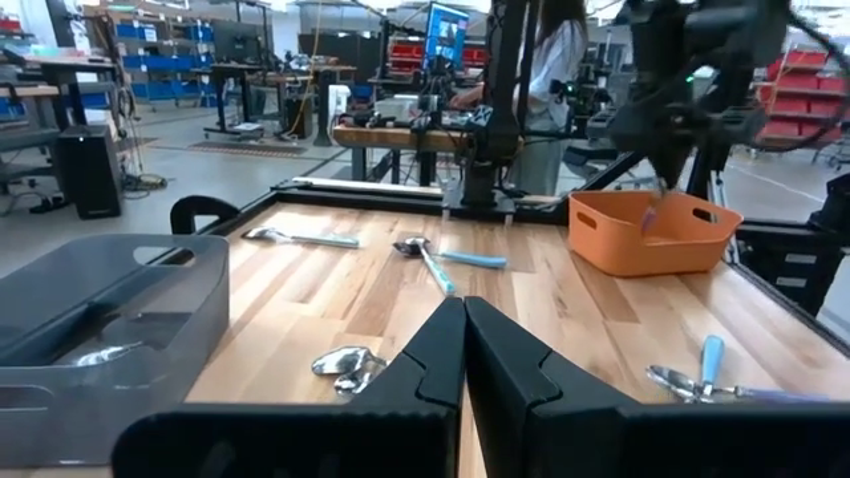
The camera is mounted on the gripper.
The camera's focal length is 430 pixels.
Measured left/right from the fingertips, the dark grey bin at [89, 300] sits 0.332 meters left.
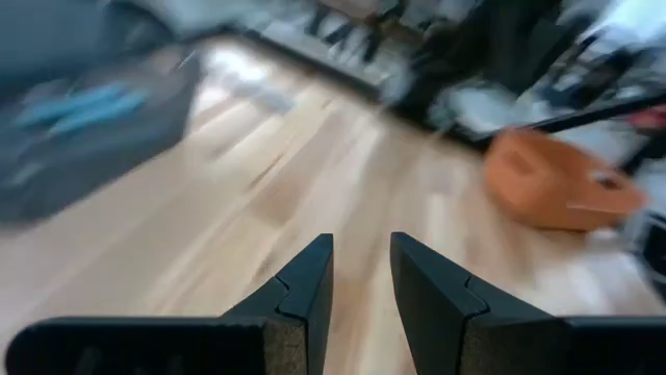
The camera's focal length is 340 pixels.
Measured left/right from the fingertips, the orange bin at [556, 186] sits 0.250 meters right.
